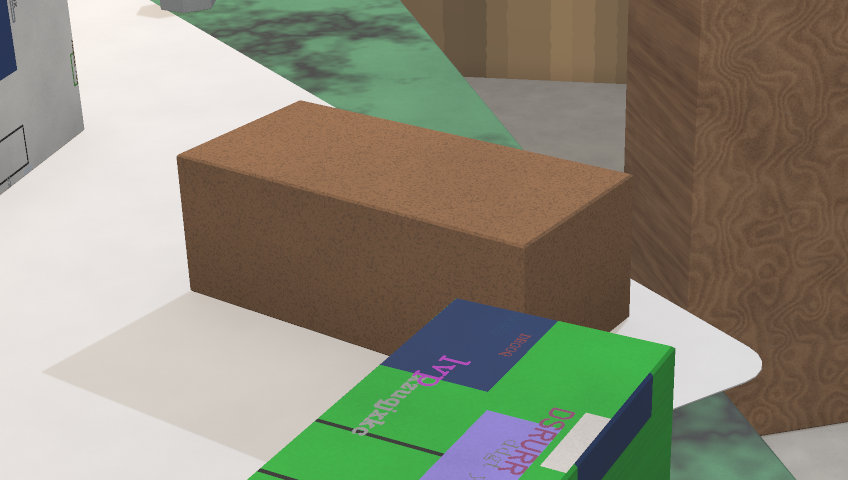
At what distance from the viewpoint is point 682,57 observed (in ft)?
5.993

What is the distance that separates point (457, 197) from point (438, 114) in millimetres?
250

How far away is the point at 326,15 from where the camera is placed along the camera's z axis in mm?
929

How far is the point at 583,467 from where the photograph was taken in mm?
334

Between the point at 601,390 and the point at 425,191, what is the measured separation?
17.7 centimetres

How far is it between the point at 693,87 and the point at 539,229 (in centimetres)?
135.6

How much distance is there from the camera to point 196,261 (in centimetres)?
57.7

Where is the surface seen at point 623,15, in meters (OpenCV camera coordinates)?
(0.434, -0.488, 3.290)

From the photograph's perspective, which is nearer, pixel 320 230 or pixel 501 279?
pixel 501 279

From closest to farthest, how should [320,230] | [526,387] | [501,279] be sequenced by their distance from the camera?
1. [526,387]
2. [501,279]
3. [320,230]

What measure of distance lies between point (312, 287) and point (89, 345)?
0.084 meters

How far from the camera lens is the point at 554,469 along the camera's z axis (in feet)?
1.078

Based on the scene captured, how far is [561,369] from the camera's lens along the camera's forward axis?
0.368 m

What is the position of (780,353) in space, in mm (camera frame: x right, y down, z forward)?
(466, 148, 1976)

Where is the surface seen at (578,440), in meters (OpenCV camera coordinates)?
(0.035, 0.045, 0.339)

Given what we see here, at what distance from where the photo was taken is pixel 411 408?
13.93 inches

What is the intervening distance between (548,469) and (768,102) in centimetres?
155.7

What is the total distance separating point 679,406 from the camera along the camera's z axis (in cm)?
49.8

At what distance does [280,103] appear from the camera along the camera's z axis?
2.567 feet

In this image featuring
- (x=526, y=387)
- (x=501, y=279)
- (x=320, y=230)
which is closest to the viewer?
(x=526, y=387)

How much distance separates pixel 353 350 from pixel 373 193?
59 mm

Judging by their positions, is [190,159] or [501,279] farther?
[190,159]
